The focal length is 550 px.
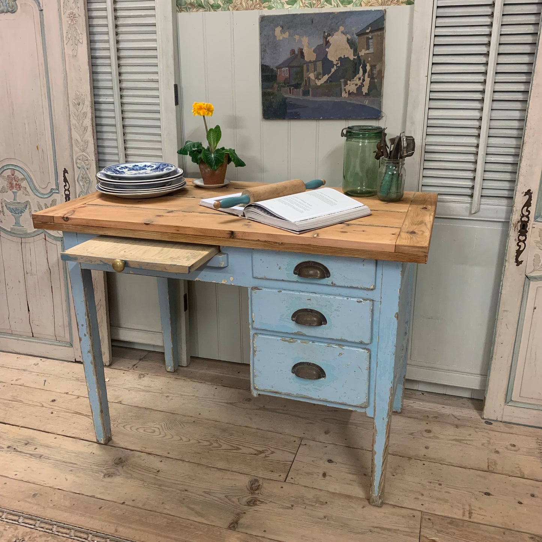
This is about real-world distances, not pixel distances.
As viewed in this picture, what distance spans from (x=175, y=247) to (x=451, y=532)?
4.00 feet

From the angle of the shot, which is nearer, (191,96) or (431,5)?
(431,5)

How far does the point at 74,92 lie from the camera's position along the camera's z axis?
2.36 meters

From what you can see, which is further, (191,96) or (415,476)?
(191,96)

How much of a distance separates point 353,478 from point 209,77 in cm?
166

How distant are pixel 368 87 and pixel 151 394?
1.58 metres

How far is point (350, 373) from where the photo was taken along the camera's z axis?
1680 mm

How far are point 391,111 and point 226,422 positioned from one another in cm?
139

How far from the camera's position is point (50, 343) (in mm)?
2754

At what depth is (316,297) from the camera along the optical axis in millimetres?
1644

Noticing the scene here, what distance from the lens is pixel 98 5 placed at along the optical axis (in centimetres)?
230

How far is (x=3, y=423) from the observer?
2258 mm

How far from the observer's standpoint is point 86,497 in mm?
1854

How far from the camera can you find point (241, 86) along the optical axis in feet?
7.41

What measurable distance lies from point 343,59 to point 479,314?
1.14 m

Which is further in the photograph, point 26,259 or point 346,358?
point 26,259

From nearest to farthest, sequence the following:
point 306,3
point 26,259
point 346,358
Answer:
point 346,358 < point 306,3 < point 26,259

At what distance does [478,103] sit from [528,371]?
1051 millimetres

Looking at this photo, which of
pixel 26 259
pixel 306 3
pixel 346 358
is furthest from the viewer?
pixel 26 259

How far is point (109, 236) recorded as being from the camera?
1.81m

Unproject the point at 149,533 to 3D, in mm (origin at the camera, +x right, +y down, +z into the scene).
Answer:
(-373, 809, 1702)

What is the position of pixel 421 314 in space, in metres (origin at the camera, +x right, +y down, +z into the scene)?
(0.63, 0.18, 2.32)

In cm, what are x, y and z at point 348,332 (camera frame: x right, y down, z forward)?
(23, 18, 164)
